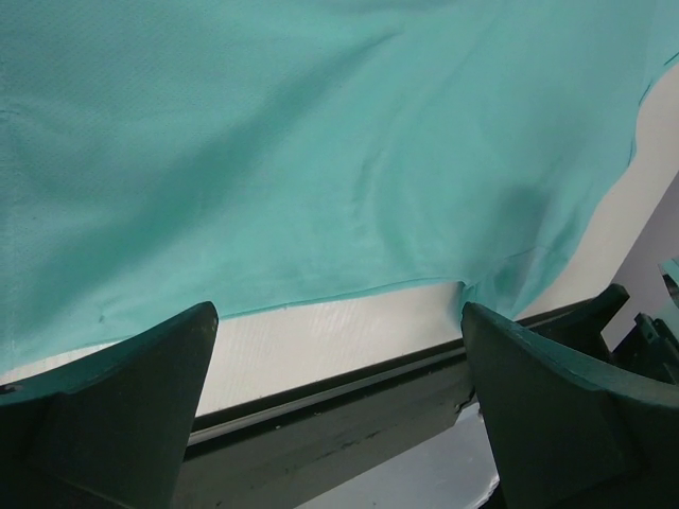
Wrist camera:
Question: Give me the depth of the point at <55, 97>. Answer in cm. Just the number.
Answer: 14.6

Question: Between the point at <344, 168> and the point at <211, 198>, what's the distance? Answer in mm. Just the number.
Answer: 79

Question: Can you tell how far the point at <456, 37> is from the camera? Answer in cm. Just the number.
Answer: 24.0

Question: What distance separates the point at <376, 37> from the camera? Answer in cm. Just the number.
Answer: 20.8

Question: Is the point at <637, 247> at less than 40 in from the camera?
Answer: yep

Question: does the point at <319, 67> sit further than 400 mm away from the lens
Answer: nope

